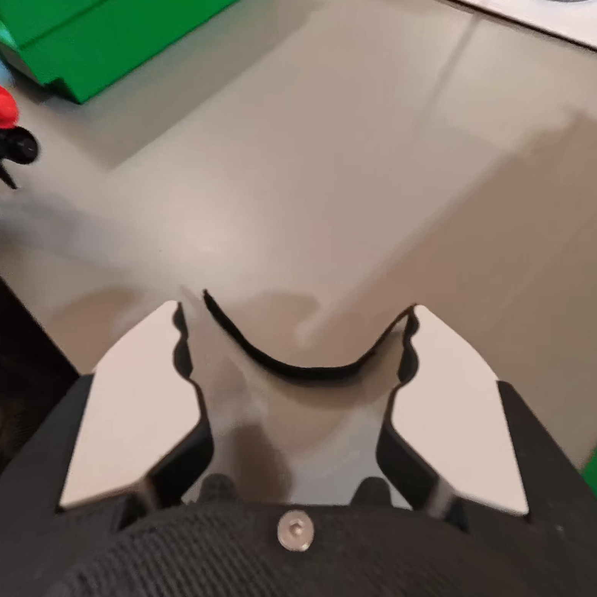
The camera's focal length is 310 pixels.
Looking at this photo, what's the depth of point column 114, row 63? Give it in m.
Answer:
0.290
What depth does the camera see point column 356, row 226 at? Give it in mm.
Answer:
216
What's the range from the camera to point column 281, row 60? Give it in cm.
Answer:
30.3
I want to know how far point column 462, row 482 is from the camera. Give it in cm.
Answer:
5.9
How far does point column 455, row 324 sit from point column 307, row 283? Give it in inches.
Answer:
3.6
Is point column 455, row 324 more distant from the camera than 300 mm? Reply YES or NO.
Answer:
NO
